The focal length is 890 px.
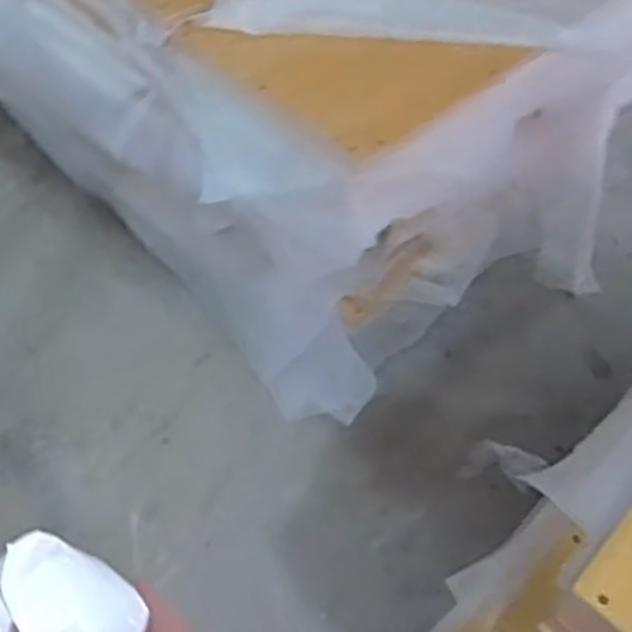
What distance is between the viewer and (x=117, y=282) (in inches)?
75.59

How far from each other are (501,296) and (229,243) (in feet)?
1.955

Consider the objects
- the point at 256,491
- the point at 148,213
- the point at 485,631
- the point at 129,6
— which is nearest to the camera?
the point at 485,631

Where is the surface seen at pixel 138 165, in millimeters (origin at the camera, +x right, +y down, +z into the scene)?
(-300, -254, 1463)

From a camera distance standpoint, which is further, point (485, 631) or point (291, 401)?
point (291, 401)

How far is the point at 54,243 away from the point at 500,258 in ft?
3.100

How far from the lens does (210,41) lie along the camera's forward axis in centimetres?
132.8

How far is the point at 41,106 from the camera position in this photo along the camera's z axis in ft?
5.784

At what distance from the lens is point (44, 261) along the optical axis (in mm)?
1884

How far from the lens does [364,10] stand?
1.487 metres

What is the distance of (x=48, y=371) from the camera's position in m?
1.763

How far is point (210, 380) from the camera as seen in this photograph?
1723 mm

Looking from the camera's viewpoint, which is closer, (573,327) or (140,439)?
(140,439)

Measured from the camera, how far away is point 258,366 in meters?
1.723

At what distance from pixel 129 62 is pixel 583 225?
1038mm

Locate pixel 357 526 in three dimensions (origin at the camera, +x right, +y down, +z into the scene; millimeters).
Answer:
(59, 345, 1586)

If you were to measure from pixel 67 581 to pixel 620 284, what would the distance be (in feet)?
5.662

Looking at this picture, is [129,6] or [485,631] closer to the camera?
[485,631]

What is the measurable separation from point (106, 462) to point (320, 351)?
1.414 ft

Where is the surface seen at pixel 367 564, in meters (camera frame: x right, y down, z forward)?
(0.072, 0.396, 1.549)

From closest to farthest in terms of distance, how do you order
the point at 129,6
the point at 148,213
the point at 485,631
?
the point at 485,631, the point at 129,6, the point at 148,213

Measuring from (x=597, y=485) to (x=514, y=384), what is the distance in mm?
702

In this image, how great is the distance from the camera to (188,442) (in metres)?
1.631
